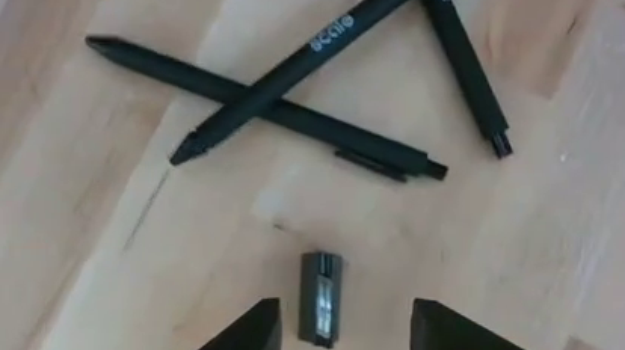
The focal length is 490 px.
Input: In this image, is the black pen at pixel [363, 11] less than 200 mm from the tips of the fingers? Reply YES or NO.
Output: YES
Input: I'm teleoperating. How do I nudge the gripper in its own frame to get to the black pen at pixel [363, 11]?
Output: right 9 mm; up 71 mm; forward 96 mm
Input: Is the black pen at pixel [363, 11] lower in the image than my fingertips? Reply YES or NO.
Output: NO
